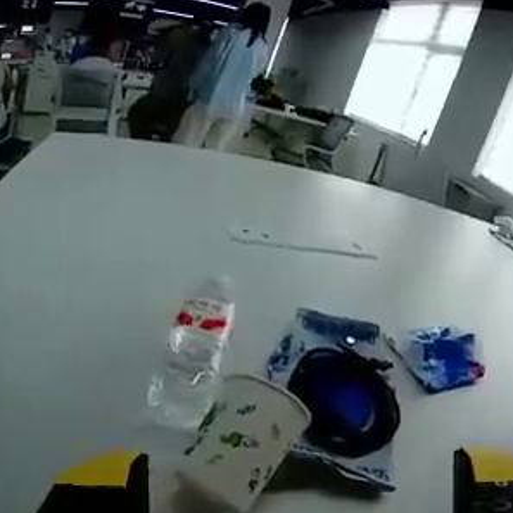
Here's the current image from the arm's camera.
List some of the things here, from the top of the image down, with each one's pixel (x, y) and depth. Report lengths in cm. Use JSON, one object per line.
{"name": "office chair", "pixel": [88, 102], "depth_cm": 192.3}
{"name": "office chair", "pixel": [318, 156], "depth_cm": 329.3}
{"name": "white plastic strip", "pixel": [301, 239], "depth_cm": 65.5}
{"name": "blue plastic packet", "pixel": [439, 358], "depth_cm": 45.2}
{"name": "coiled black cable", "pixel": [322, 379], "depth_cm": 33.5}
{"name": "clear plastic bottle", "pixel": [183, 387], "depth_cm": 25.8}
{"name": "white paper cup", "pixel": [253, 424], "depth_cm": 21.2}

